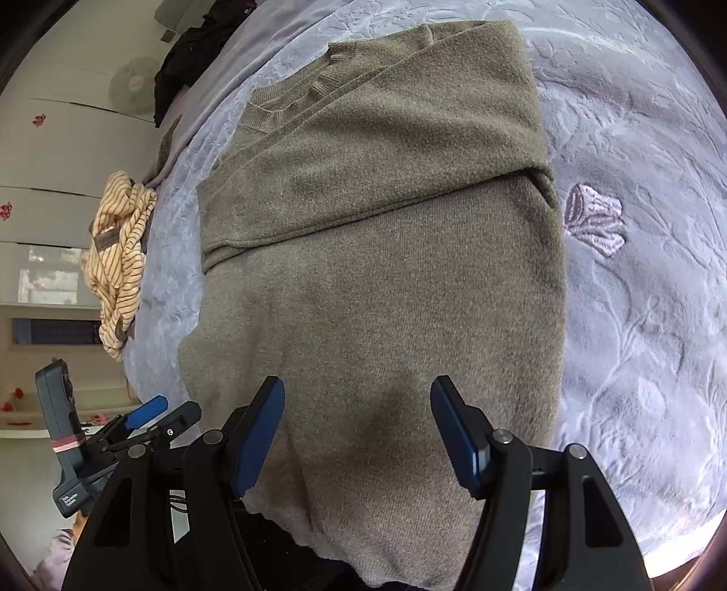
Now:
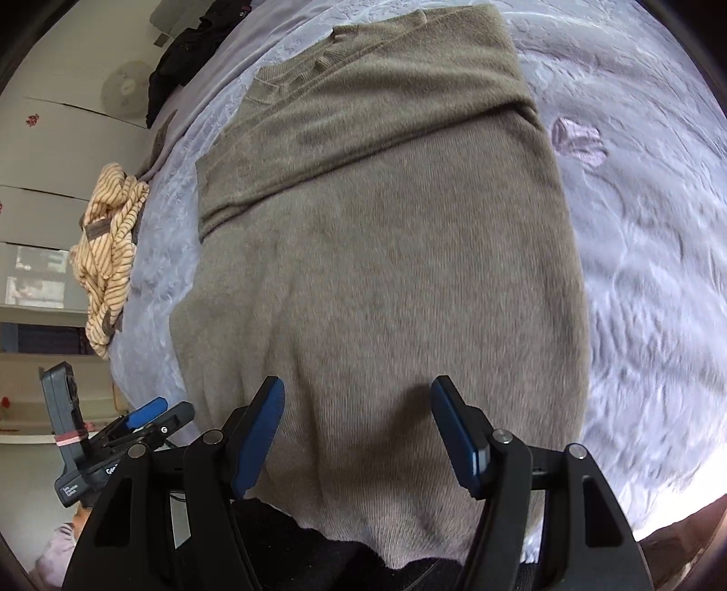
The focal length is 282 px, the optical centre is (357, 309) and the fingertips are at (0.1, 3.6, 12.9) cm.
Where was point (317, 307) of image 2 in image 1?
[306, 387]
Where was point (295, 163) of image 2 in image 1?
[288, 216]
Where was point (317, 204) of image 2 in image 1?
[309, 269]
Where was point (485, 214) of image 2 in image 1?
[472, 316]
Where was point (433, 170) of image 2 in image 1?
[426, 251]
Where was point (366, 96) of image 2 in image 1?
[361, 141]
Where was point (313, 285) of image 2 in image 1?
[303, 361]
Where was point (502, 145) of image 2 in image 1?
[506, 224]
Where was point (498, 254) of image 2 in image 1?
[477, 367]
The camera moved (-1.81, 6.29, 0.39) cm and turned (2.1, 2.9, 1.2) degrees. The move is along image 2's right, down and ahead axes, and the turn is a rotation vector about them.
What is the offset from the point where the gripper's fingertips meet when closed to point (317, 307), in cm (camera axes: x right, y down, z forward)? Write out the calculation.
In image 1: (306, 387)
Lens distortion: small
Without the rotation = (306, 387) rotated by (-2.1, -2.9, -1.2) degrees = (292, 400)
Shift in y = 400 − 307 = 93 px
Pixels from centre = 400 − 309 = 91 px
Depth = (focal length × move down − pixels from centre × move ahead) / shift = (282 × 6.29 − 91 × 0.39) / 93 = (1773.78 − 35.49) / 93 = 1738.29 / 93 = 18.7 cm
Right of the camera = (x − centre x) × depth / focal length = (317 − 357) × 18.7 / 282 = -2.7 cm
Down from the camera = (y − centre y) × depth / focal length = (307 − 309) × 18.7 / 282 = -0.1 cm
Offset = (right, down, depth) − fingertips = (-2.7, -0.1, 18.7) − (0.1, 3.6, 12.9) = (-2.8, -3.7, 5.8) cm
Is that point where the fingertips would close? no
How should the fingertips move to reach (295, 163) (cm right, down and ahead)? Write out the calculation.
In image 1: (288, 216)
Lens distortion: too large to triangulate
Estimated depth ≈ 24.2 cm
Right of the camera ≈ -6.0 cm
Down from the camera ≈ -14.1 cm
Offset = (right, down, depth) − fingertips = (-6.0, -14.1, 24.2) − (0.1, 3.6, 12.9) = (-6.1, -17.7, 11.3) cm
Is that point where the fingertips would close? no
